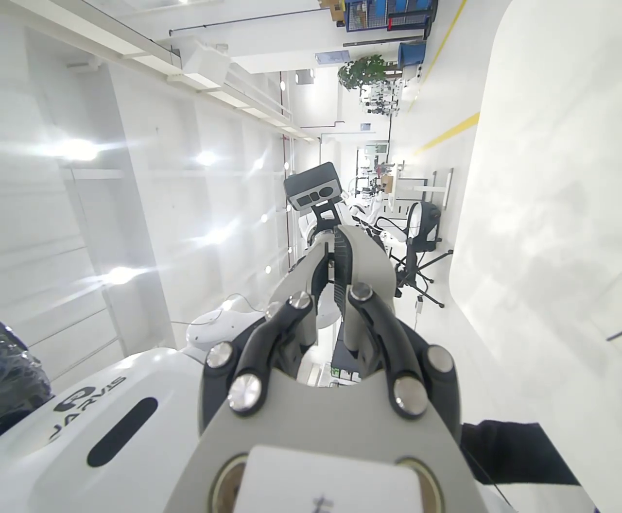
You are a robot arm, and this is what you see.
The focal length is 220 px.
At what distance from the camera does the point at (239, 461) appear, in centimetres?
Approx. 4.9cm.
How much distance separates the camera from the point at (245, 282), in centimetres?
Approx. 560.3cm.
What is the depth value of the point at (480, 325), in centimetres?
Approx. 39.6cm.
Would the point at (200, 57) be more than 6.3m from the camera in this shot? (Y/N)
N.
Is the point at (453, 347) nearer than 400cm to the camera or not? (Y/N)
Y.
